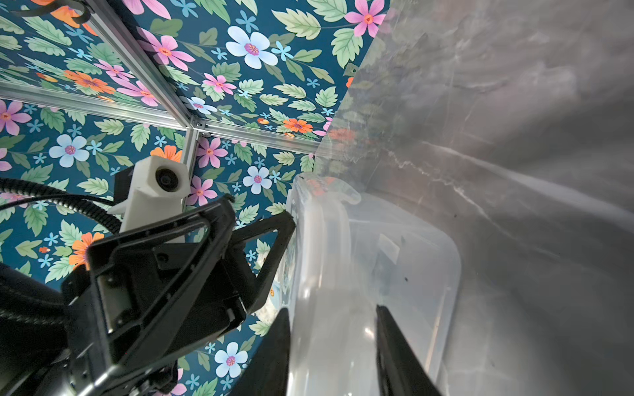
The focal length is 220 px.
the spot at pixel [299, 16] depth value: 32.1 cm
estimated depth of the spot at pixel [228, 373]: 65.1 cm
point-to-point distance the spot at pixel [203, 97]–the spot at pixel [584, 158]: 65.9 cm
camera depth of the spot at pixel [203, 97]: 55.6 cm
Distance (the spot at pixel [135, 89], the spot at pixel [229, 74]): 28.4 cm
the spot at pixel [229, 74] distance to camera: 46.3 cm
